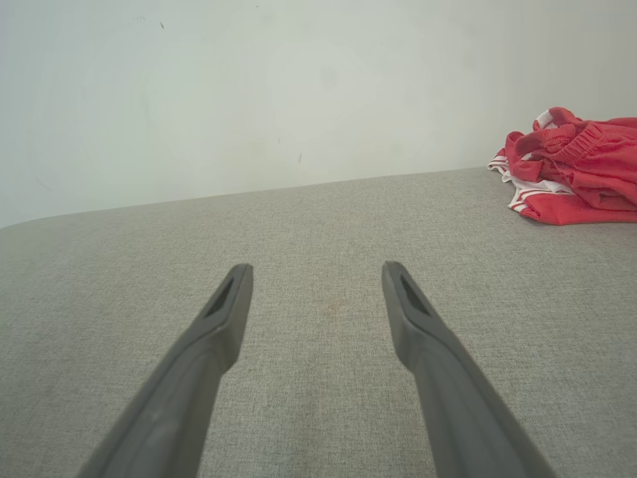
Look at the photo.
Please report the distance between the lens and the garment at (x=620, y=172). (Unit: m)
That's 0.272 meters.
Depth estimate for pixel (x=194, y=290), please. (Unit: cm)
Somewhere near 27.8 centimeters.
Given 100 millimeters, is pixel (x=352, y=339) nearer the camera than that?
no
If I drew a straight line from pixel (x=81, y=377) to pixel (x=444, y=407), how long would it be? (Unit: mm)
That's roughly 252 millimeters.
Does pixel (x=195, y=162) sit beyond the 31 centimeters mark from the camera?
yes
